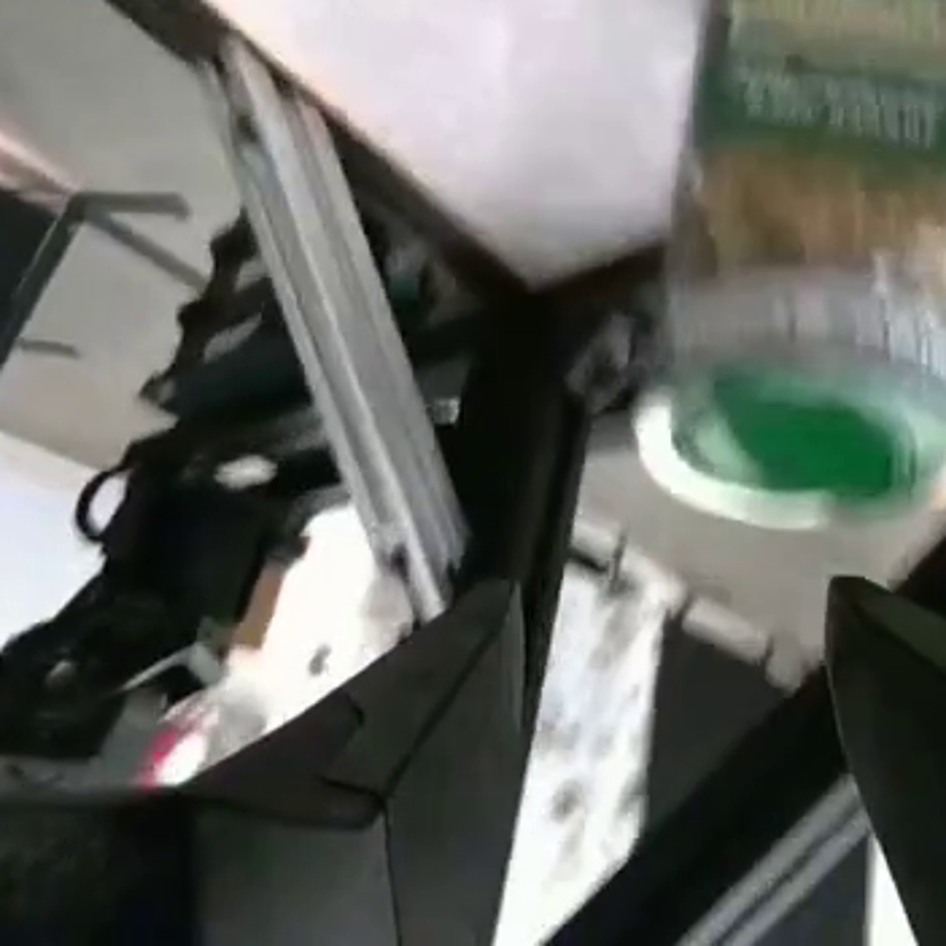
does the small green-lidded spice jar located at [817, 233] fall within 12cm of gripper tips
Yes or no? Yes.
